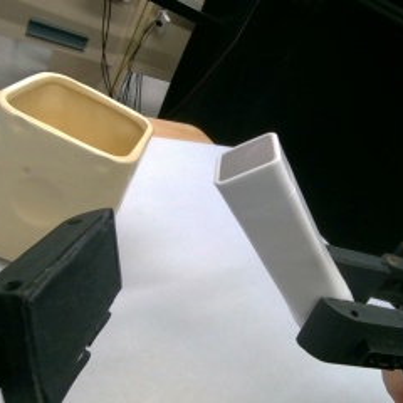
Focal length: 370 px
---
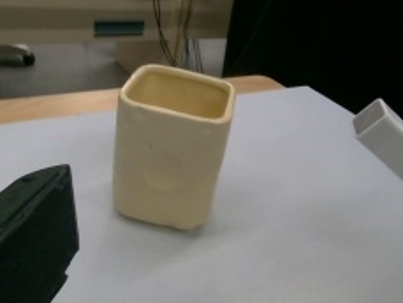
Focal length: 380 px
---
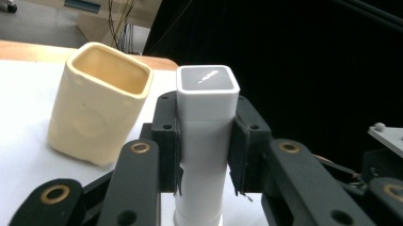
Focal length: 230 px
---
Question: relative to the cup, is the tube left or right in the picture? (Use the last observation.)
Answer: right

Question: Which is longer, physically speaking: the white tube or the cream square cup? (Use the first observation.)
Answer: the cream square cup

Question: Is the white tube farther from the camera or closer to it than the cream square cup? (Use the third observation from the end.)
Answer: closer

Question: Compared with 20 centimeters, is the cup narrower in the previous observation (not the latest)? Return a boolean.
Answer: true

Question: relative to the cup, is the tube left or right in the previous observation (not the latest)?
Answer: right

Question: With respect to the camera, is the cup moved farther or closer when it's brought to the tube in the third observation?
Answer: closer

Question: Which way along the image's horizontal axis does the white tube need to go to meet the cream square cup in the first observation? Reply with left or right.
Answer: left

